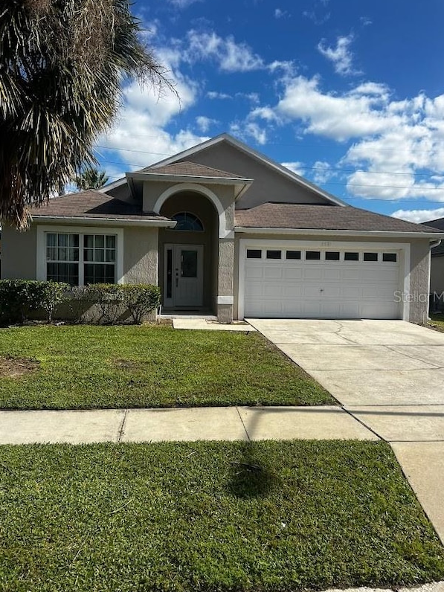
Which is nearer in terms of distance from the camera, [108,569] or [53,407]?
[108,569]

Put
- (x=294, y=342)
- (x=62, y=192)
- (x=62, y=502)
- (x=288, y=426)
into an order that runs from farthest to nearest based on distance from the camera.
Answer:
(x=294, y=342) → (x=62, y=192) → (x=288, y=426) → (x=62, y=502)

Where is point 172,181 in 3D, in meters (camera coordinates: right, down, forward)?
(-1.55, -3.62, 12.72)

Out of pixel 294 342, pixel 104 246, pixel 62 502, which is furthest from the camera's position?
pixel 104 246

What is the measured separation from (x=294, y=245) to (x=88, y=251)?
677 centimetres

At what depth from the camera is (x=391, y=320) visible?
14128 mm

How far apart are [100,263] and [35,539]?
34.1ft

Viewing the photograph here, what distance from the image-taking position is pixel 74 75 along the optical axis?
6291 mm

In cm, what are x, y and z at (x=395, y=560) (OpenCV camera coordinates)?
(114, 173, 264)

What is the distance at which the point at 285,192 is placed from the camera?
17.0 metres

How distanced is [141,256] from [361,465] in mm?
9881

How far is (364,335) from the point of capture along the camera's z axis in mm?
11114

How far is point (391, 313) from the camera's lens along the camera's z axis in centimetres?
1440

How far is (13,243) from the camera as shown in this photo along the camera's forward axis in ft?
39.2

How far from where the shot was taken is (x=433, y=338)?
36.8ft

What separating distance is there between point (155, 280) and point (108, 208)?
272cm

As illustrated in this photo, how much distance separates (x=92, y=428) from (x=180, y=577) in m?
2.44

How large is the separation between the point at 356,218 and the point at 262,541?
1389 centimetres

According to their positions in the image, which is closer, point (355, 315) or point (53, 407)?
point (53, 407)

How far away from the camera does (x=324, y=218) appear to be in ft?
48.3

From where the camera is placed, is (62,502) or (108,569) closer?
(108,569)

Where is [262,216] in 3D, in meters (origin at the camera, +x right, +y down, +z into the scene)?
(1.48, -2.90, 14.61)

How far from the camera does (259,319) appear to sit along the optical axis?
13712mm
